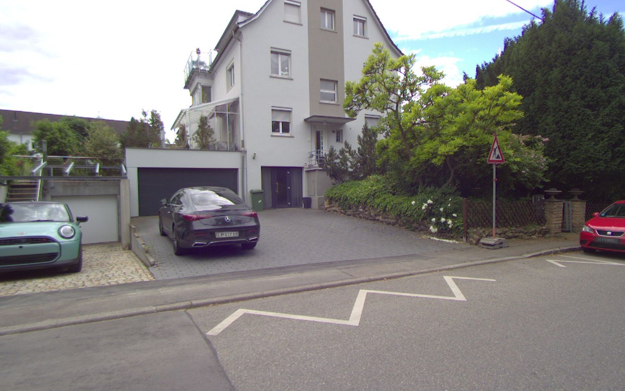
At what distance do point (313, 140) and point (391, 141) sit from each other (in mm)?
7237

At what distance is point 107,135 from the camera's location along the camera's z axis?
15.8m

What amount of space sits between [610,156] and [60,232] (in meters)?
16.2

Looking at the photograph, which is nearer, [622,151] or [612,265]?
[612,265]

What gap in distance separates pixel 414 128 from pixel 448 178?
8.63 feet

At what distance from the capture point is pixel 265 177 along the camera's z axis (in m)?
18.4

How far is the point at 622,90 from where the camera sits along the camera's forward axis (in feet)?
40.7

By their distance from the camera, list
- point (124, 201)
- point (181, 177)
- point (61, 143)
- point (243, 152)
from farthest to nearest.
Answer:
point (61, 143) → point (243, 152) → point (181, 177) → point (124, 201)

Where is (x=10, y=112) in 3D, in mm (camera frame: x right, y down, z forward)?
(-39740, -10457, 45234)

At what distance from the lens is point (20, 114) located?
45492 millimetres

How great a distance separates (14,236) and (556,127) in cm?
1596

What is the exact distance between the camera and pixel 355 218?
1347 centimetres

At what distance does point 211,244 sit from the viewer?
26.7 feet

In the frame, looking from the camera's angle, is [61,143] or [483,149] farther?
[61,143]

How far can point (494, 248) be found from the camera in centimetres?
888

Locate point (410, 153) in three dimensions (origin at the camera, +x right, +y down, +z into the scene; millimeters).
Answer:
(3299, -1347, 11899)

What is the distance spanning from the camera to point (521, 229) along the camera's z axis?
11455mm

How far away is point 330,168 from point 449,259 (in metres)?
9.36

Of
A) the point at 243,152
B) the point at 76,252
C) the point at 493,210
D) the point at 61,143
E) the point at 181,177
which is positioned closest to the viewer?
the point at 76,252

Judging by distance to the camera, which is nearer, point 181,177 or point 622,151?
point 622,151

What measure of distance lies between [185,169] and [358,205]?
26.9 feet

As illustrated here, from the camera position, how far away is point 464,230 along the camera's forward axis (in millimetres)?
10289

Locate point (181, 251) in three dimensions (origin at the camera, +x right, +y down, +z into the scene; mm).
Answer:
(-2815, 1153, 7486)
